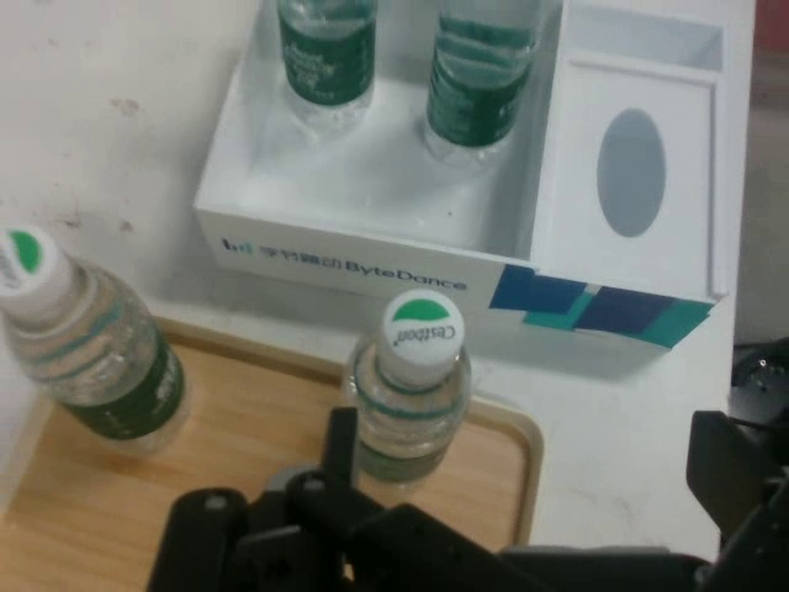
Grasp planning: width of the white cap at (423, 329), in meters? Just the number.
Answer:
0.031
